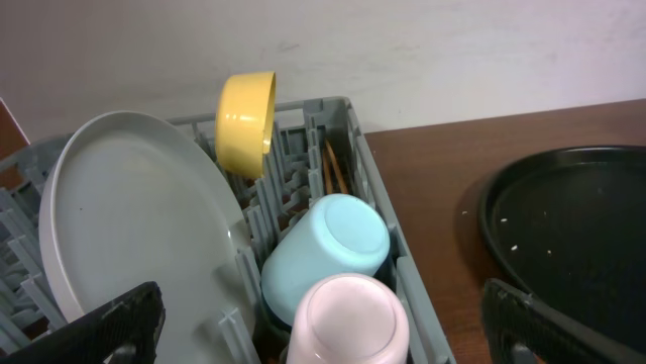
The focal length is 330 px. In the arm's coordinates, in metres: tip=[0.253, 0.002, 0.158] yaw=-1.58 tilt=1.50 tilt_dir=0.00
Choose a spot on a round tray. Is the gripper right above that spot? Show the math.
Round tray: pixel (561, 208)
Spot straight below the gripper: below the picture
Error right in the picture: about 0.248 m
Error up in the picture: about 0.235 m
Picture right, in the arm's axes = (cos(yaw), sin(yaw)) = (cos(-1.58), sin(-1.58)) = (-0.009, -1.000)
Picture up, in the arm's axes = (-sin(yaw), cos(yaw)) = (1.000, -0.009)
Move = error right * picture right + error up * picture up = 0.248 * (-0.009, -1.000) + 0.235 * (1.000, -0.009) = (0.233, -0.250) m
Target = tip + move = (0.253, 0.002) + (0.233, -0.250) = (0.486, -0.248) m
Length of the move = sqrt(0.233^2 + (-0.250)^2) = 0.342 m
Lined up (within 0.02 m)? 0.342 >= 0.02, so no
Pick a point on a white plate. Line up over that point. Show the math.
White plate: pixel (142, 220)
Spot straight below the gripper: below the picture
Error right in the picture: about -0.127 m
Error up in the picture: about 0.111 m
Picture right, in the arm's axes = (cos(yaw), sin(yaw)) = (cos(-1.58), sin(-1.58)) = (-0.009, -1.000)
Picture up, in the arm's axes = (-sin(yaw), cos(yaw)) = (1.000, -0.009)
Move = error right * picture right + error up * picture up = -0.127 * (-0.009, -1.000) + 0.111 * (1.000, -0.009) = (0.112, 0.126) m
Target = tip + move = (0.253, 0.002) + (0.112, 0.126) = (0.365, 0.128) m
Length of the move = sqrt(0.112^2 + 0.126^2) = 0.169 m
Lined up already (within 0.02 m)? 0.169 >= 0.02, so no
